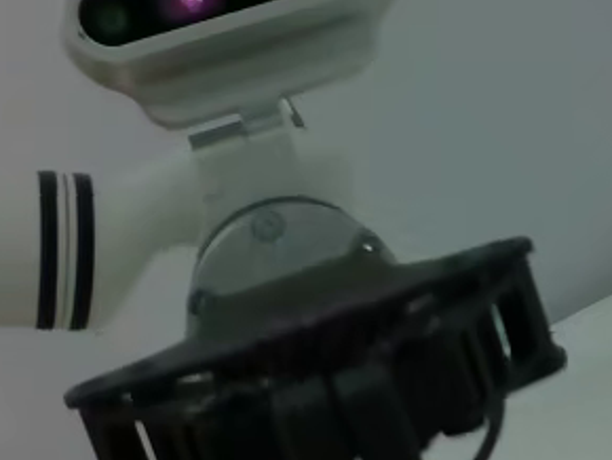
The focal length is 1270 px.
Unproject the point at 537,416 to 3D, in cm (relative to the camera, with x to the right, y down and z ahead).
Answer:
(13.5, 11.0, 73.8)

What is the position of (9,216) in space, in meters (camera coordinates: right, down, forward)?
(-0.100, -0.004, 0.453)

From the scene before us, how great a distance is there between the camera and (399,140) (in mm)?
786

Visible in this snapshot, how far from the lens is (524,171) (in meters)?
0.81

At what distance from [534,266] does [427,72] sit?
0.15 metres

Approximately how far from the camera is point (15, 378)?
793 millimetres

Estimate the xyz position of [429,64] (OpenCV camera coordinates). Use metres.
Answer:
(0.074, -0.100, 0.774)

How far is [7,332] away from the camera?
0.78 m

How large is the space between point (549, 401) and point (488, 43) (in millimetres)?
221

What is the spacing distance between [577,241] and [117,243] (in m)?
0.44

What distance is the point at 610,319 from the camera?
2.648 feet

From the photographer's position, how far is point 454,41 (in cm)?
77.2

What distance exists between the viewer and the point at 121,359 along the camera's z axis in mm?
798

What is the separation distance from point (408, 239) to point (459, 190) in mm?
44

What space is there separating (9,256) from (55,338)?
0.34 m

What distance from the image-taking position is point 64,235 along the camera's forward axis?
1.499 feet

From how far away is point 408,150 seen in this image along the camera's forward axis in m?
0.79
